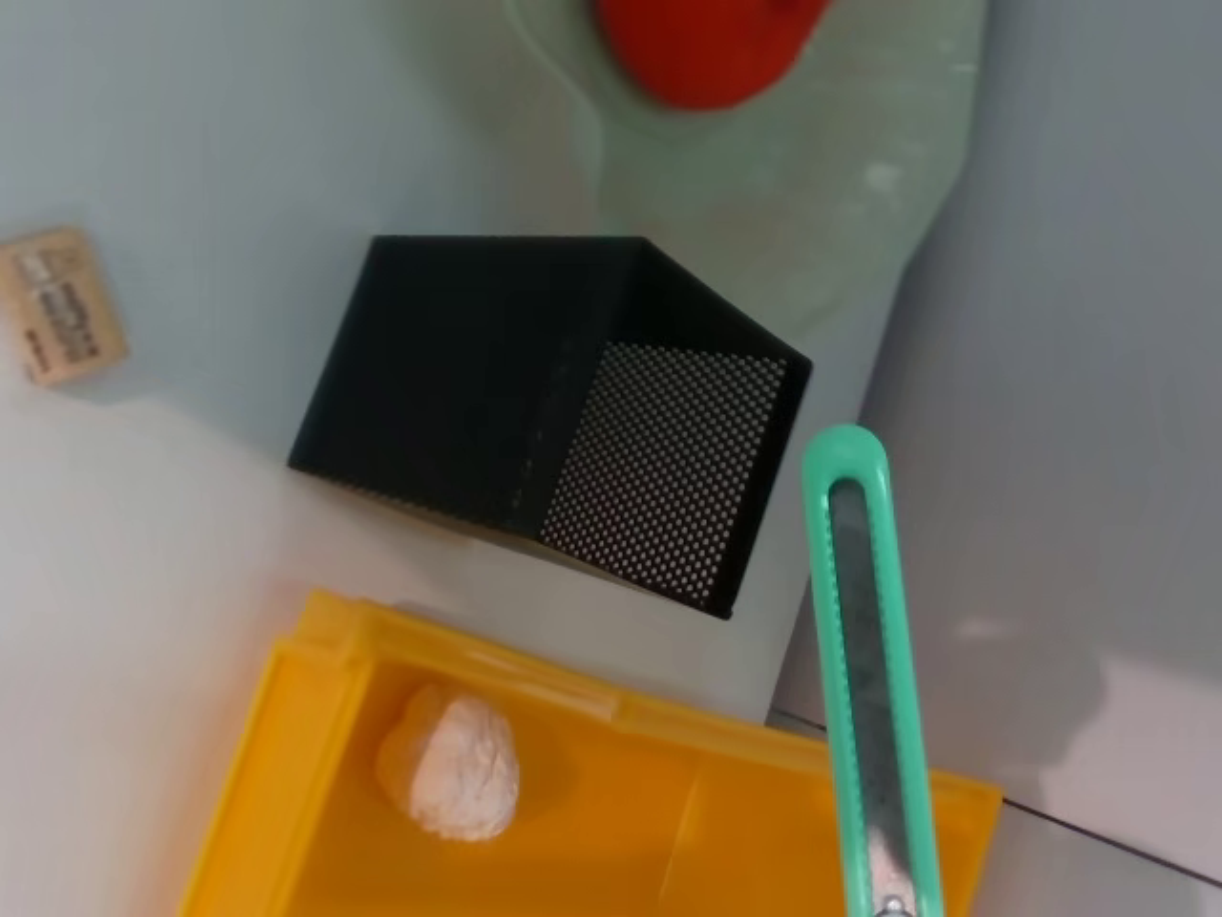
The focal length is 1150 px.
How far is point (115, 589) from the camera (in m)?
0.29
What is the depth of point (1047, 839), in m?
0.41
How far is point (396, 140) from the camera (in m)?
0.33
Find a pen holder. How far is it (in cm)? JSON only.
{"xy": [554, 449], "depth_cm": 24.9}
